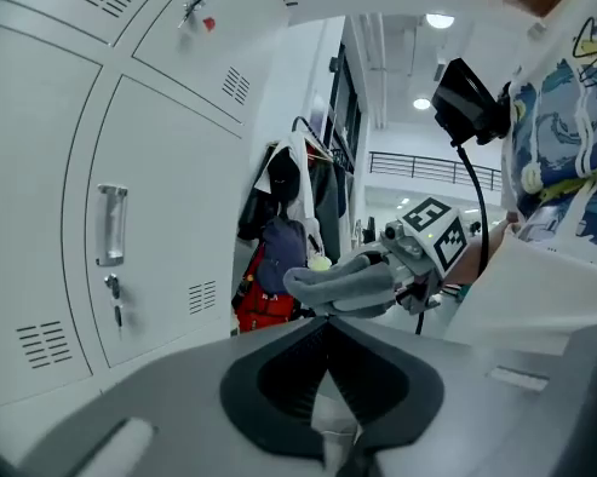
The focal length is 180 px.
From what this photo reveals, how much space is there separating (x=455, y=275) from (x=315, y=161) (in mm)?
1096

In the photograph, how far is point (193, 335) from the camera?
349mm

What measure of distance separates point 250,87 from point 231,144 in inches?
5.96

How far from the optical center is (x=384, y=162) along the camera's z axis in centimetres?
509.5

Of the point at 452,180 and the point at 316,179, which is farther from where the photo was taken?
the point at 452,180

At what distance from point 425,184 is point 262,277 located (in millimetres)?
5927

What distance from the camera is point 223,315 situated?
1.405 ft

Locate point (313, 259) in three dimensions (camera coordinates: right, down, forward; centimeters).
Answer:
(7.3, 11.0, 93.7)

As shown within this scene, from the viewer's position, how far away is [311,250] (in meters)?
0.965

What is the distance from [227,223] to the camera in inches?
15.83

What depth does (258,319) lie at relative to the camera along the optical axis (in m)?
0.862

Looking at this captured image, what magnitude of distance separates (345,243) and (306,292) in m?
1.185

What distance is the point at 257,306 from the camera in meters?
0.869

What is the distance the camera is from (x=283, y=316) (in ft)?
2.970

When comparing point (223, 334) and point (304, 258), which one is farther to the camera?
point (304, 258)

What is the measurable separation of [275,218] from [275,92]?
902 millimetres

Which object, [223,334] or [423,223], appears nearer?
[423,223]

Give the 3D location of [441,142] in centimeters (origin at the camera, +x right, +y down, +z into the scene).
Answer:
(440.5, -305.1, 423.1)

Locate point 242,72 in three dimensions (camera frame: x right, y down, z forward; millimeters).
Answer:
(-138, -365, 317)

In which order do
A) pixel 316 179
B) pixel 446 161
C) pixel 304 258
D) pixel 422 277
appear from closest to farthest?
pixel 422 277 < pixel 304 258 < pixel 316 179 < pixel 446 161

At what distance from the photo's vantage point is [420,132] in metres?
4.460

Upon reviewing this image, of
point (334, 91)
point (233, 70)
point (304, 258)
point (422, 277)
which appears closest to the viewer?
point (422, 277)

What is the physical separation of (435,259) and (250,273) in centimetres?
85.5
